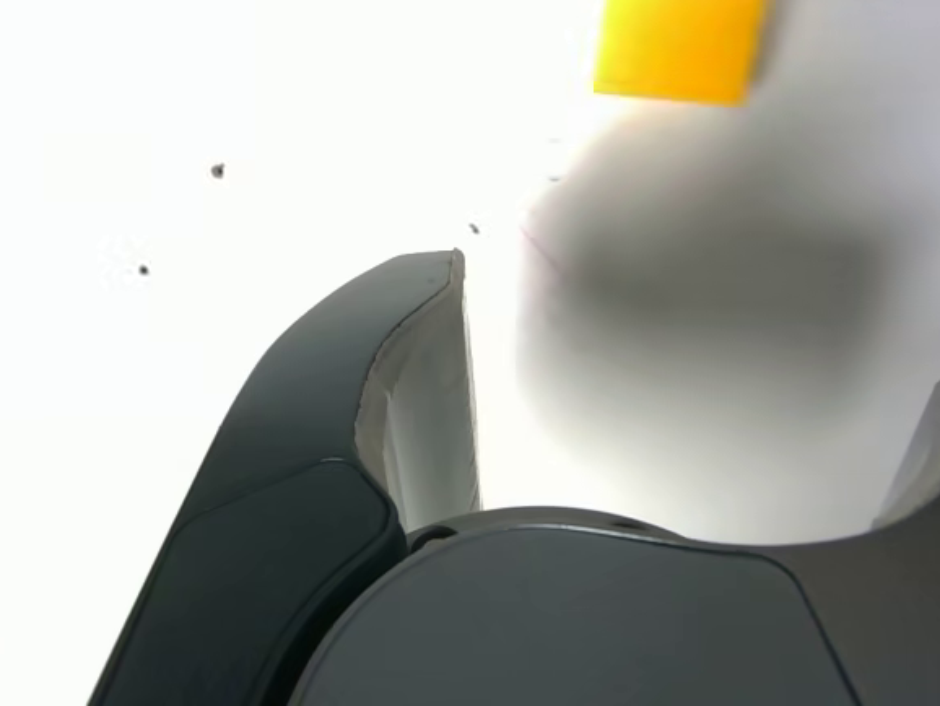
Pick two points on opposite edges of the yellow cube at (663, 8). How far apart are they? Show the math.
Real size ≈ 4.2 cm
Opposite edges: (603, 3), (765, 19)
Size in the image = √((765 - 603)² + (19 - 3)²) = 163 px
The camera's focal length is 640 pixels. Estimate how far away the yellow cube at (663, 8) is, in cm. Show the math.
Distance = focal length × real size / size in the image = 640 × 4.2 / 163 = 16.5 cm
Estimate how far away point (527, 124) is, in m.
0.215
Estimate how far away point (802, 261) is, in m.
0.212
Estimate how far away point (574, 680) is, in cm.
5.0
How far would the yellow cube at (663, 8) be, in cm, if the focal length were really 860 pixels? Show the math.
Distance = focal length × real size / size in the image = 860 × 4.2 / 163 = 22.2 cm
